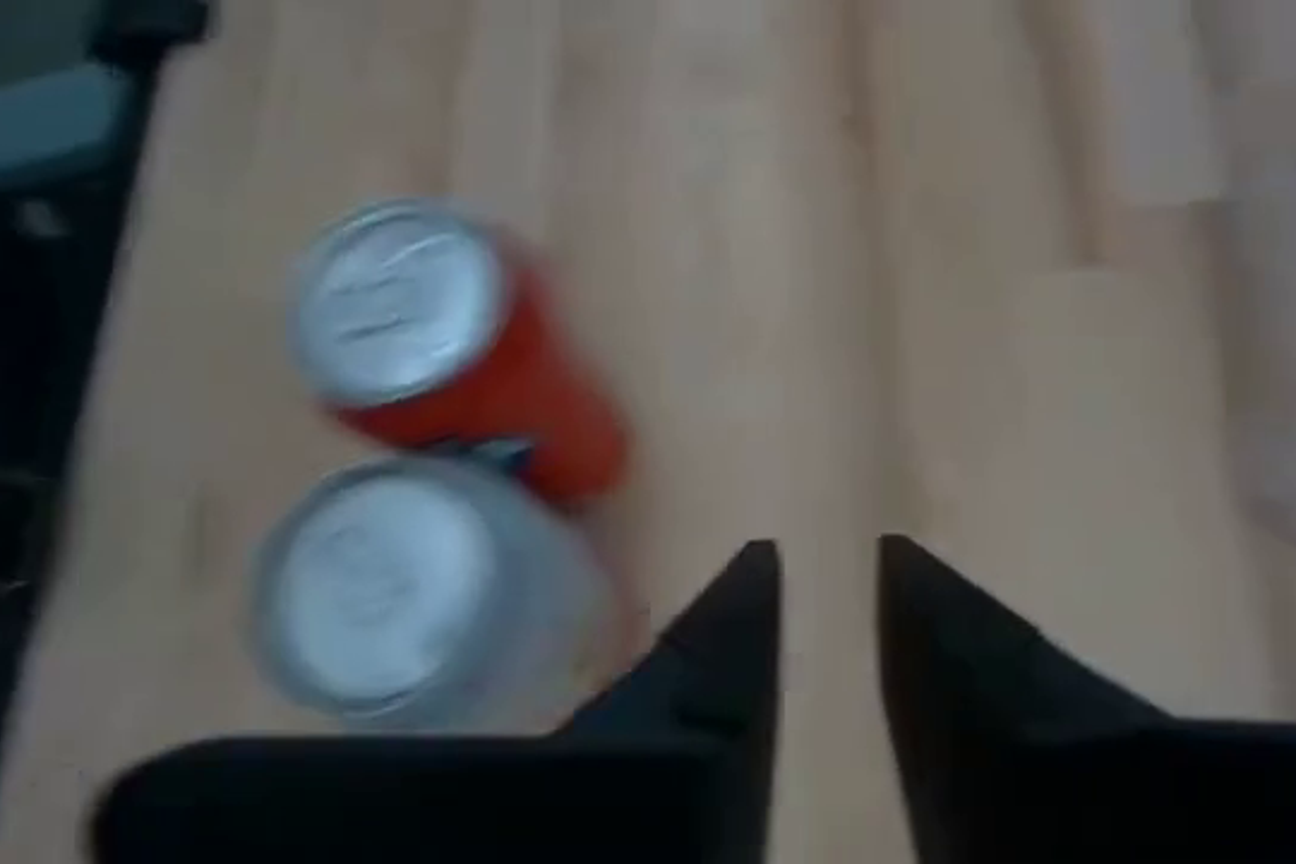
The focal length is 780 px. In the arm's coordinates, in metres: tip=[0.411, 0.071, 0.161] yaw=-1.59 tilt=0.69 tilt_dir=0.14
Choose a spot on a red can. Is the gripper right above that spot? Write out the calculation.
Red can: pixel (426, 339)
Going straight down, the gripper lands at: (829, 642)
Offset right in the image ≈ -0.087 m
Offset up in the image ≈ 0.060 m
Image right, in the arm's axes = (cos(yaw), sin(yaw)) = (cos(-1.59), sin(-1.59)) = (-0.019, -1.000)
Image up, in the arm's axes = (-sin(yaw), cos(yaw)) = (1.000, -0.019)
Move = offset right × image right + offset up × image up = -0.087 × (-0.019, -1.000) + 0.060 × (1.000, -0.019) = (0.062, 0.086) m
New position = tip + move = (0.411, 0.071) + (0.062, 0.086) = (0.473, 0.157) m
Length of the move = √(0.062² + 0.086²) = 0.106 m
Lined up (within 0.02 m)? 0.106 ≥ 0.02, so no
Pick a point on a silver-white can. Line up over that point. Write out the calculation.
Silver-white can: pixel (435, 610)
Going straight down, the gripper lands at: (829, 642)
Offset right in the image ≈ -0.078 m
Offset up in the image ≈ 0.000 m
Image right, in the arm's axes = (cos(yaw), sin(yaw)) = (cos(-1.59), sin(-1.59)) = (-0.019, -1.000)
Image up, in the arm's axes = (-sin(yaw), cos(yaw)) = (1.000, -0.019)
Move = offset right × image right + offset up × image up = -0.078 × (-0.019, -1.000) + 0.000 × (1.000, -0.019) = (0.001, 0.078) m
New position = tip + move = (0.411, 0.071) + (0.001, 0.078) = (0.412, 0.149) m
Length of the move = √(0.001² + 0.078²) = 0.078 m
Already lined up (within 0.02 m)? 0.078 ≥ 0.02, so no
